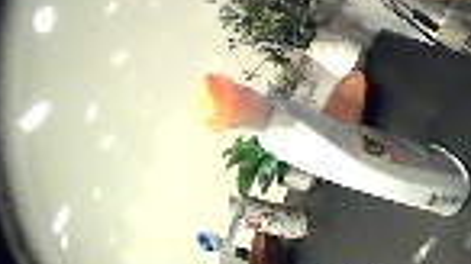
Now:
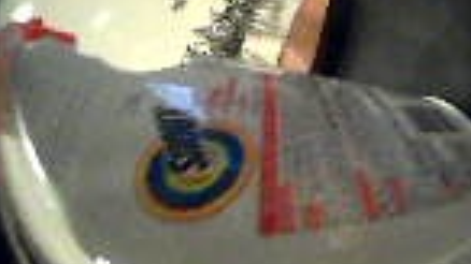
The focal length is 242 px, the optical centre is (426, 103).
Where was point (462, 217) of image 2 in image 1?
[445, 175]
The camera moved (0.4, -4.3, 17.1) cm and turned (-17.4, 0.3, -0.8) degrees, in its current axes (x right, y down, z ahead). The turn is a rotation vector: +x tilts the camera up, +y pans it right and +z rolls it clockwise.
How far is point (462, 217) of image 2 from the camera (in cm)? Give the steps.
In image 1: (445, 175)
Lens distortion: too large to triangulate
Estimated depth ~ 8.3 cm
